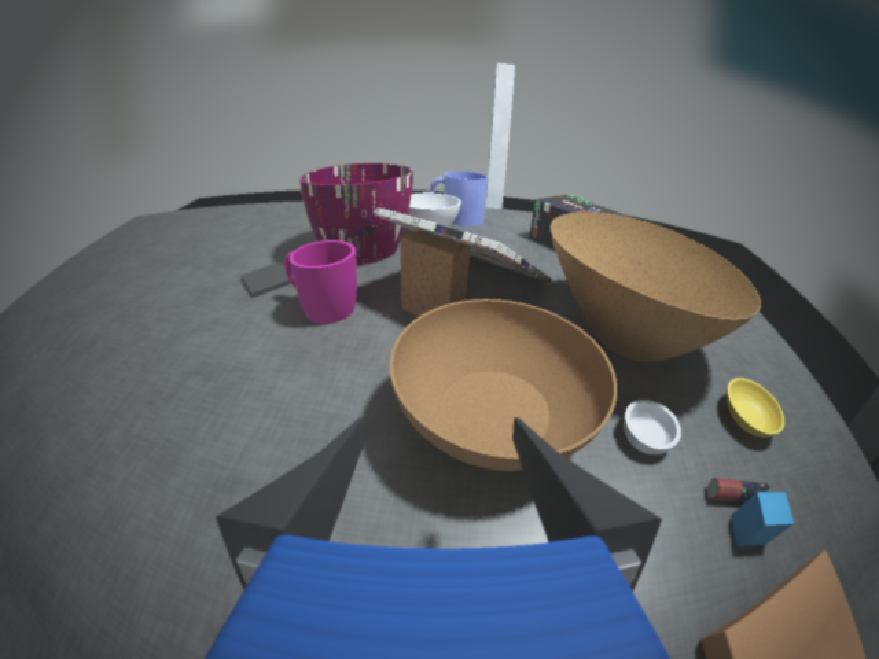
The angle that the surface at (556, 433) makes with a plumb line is 52 deg.
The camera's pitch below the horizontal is 36 deg.
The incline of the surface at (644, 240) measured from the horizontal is 62 deg.
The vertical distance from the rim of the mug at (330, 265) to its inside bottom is 7.1 cm.
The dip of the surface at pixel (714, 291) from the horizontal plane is 58 deg.
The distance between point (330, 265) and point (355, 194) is 13.5 cm.
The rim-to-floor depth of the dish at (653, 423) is 1.4 cm.
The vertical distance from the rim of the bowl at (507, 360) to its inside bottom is 5.3 cm.
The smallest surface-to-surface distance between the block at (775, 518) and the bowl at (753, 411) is 8.2 cm.
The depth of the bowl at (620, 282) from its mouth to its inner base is 10.3 cm.
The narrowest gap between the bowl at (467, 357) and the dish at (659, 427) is 3.9 cm.
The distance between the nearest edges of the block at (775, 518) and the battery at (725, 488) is 0.9 cm.
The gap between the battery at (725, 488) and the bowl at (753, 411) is 5.6 cm.
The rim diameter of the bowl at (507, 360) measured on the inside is 16.4 cm.
